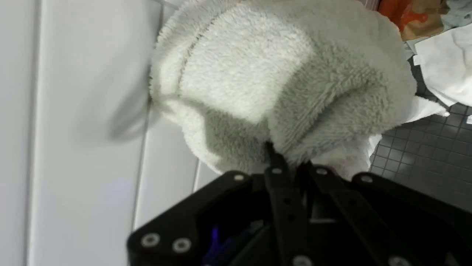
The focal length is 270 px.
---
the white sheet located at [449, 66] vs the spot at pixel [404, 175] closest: The white sheet located at [449, 66]
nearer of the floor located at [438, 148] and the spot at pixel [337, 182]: The spot at pixel [337, 182]
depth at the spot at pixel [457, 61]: 108.1 cm
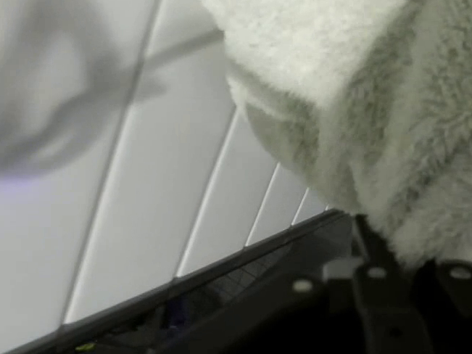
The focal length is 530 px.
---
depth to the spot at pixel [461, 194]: 13.0 cm
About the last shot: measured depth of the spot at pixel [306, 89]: 15.8 cm
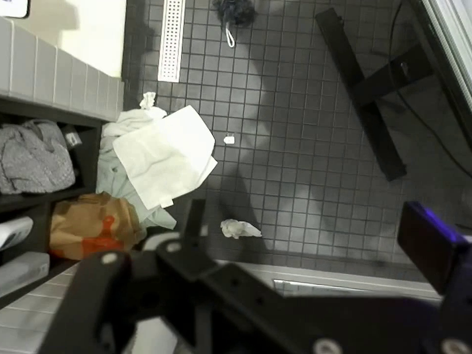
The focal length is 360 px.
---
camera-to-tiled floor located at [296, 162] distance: 132.4 cm
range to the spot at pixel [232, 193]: 134.3 cm
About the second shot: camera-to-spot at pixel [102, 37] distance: 16.9 cm
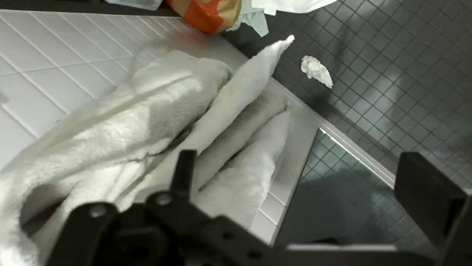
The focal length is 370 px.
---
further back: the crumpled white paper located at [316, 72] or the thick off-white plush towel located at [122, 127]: The crumpled white paper
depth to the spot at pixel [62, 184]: 26.3 cm
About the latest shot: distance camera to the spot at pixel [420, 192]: 14.3 cm
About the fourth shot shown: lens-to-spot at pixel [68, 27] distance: 75.0 cm
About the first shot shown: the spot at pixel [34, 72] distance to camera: 12.9 cm
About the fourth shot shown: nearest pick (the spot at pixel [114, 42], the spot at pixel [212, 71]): The spot at pixel [212, 71]
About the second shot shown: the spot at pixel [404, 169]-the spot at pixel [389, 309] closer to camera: The spot at pixel [389, 309]
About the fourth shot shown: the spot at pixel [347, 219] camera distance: 147.0 cm
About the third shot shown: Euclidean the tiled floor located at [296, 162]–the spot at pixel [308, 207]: 17.6 cm
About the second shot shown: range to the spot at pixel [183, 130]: 23.0 cm
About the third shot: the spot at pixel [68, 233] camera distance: 102.5 cm
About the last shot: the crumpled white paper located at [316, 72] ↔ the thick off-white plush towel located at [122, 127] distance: 121.3 cm
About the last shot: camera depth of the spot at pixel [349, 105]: 144.2 cm
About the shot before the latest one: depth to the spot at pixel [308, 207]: 134.6 cm
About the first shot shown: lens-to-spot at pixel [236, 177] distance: 11.9 cm
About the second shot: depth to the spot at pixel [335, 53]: 15.0 cm
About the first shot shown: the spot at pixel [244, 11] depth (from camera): 14.8 cm
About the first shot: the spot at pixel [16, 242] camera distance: 14.3 cm
